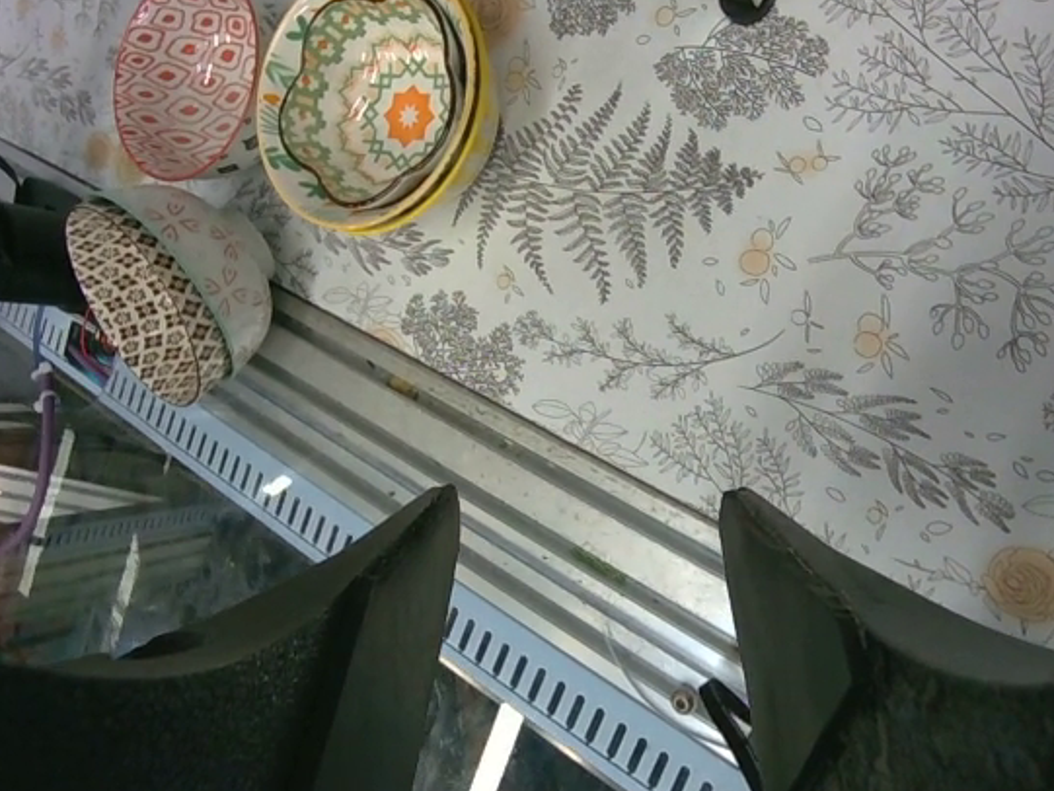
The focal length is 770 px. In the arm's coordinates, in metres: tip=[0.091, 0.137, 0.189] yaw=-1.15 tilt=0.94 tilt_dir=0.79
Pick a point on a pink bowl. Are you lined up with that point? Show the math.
Pink bowl: pixel (186, 65)
Where the gripper would land if lowered vertically: (790, 400)
Offset right in the picture ≈ -0.332 m
Offset up in the picture ≈ 0.185 m
Picture right, in the arm's axes = (cos(yaw), sin(yaw)) = (cos(-1.15), sin(-1.15)) = (0.408, -0.913)
Picture up, in the arm's axes = (-sin(yaw), cos(yaw)) = (0.913, 0.408)
Move = offset right * picture right + offset up * picture up = -0.332 * (0.408, -0.913) + 0.185 * (0.913, 0.408) = (0.033, 0.379) m
Goal = tip + move = (0.091, 0.137) + (0.033, 0.379) = (0.124, 0.516) m
Distance to move = sqrt(0.033^2 + 0.379^2) = 0.380 m
Lined up (within 0.02 m)? 0.380 >= 0.02, so no
